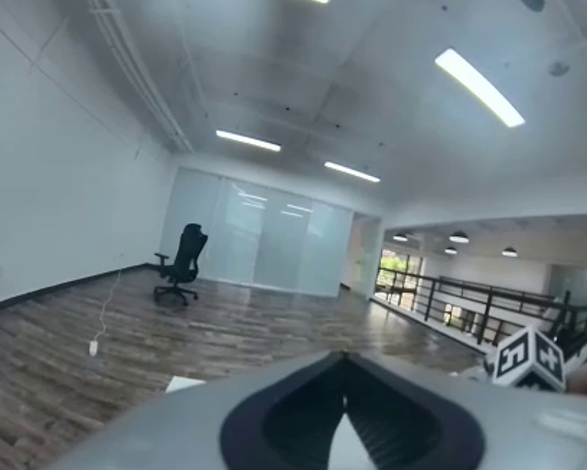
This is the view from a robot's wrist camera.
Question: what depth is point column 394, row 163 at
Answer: Roughly 441.5 cm

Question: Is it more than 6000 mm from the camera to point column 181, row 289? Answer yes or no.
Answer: No

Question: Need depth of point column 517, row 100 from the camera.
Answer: Roughly 157.2 cm

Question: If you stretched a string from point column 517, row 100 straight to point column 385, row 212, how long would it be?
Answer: Roughly 375.9 cm

